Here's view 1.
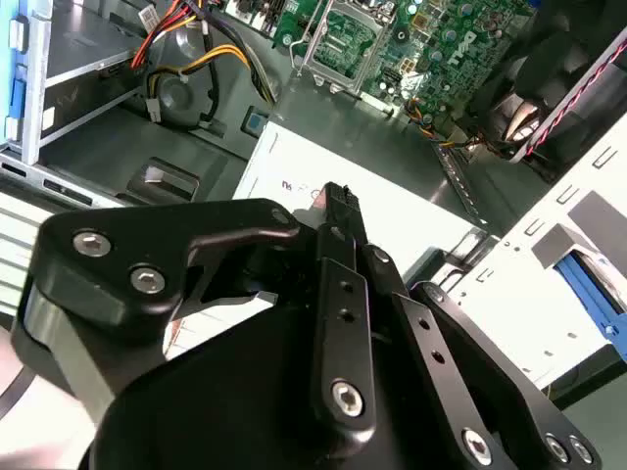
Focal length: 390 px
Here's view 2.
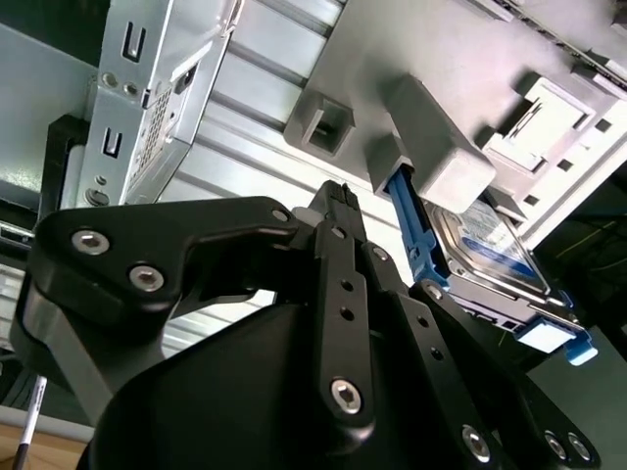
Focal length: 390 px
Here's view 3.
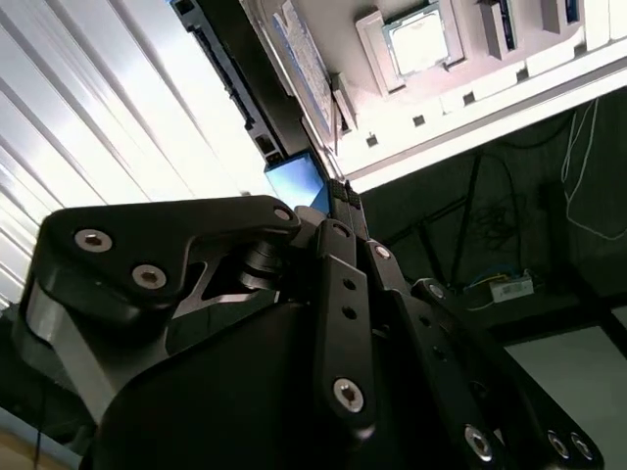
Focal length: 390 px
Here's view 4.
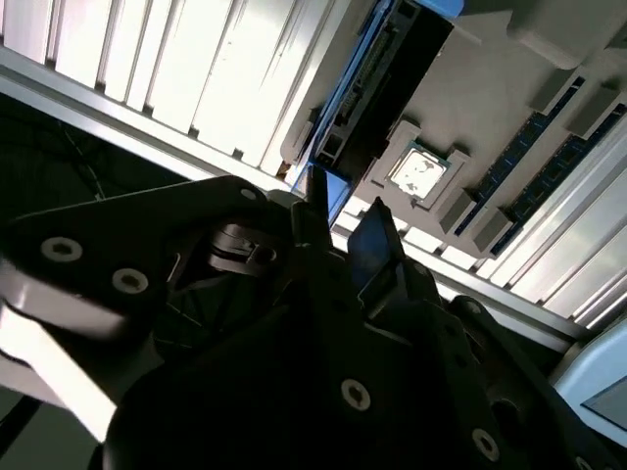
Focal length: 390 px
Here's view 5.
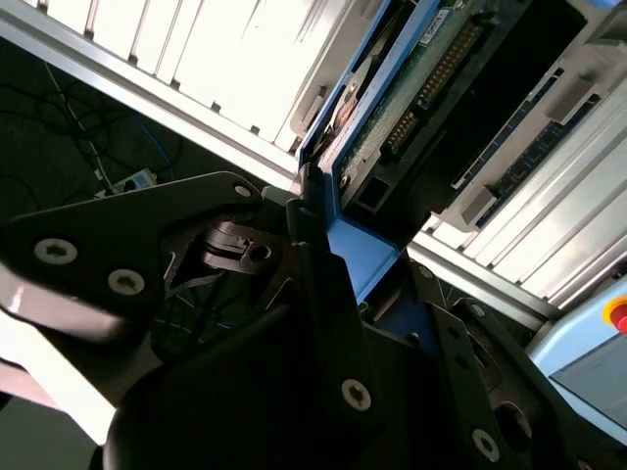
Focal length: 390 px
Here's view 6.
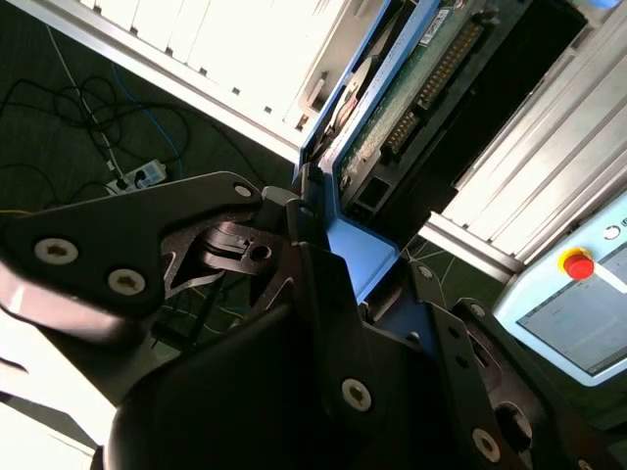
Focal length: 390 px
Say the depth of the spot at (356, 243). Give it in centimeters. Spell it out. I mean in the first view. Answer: thirteen centimetres
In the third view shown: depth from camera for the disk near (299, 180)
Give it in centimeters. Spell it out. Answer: sixteen centimetres
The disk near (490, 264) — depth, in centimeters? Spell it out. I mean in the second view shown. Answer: twenty-two centimetres
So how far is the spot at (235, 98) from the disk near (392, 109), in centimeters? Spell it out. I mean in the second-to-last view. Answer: twenty-five centimetres
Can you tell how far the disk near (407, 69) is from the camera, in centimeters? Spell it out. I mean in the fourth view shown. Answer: fourteen centimetres
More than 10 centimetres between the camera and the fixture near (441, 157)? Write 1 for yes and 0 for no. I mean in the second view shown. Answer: 1
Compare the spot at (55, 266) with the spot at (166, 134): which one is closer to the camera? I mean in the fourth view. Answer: the spot at (55, 266)
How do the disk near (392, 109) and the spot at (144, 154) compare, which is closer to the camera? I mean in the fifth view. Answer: the disk near (392, 109)
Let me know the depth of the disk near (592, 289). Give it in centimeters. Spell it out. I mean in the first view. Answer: thirty-three centimetres
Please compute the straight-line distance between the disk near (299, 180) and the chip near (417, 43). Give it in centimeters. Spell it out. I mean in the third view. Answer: sixteen centimetres
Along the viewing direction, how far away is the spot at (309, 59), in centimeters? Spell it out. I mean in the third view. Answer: twenty-one centimetres
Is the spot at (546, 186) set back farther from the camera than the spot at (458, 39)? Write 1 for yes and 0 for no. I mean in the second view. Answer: 1
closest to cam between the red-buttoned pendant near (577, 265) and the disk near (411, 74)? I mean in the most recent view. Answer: the disk
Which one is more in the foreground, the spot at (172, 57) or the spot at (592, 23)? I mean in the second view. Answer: the spot at (172, 57)
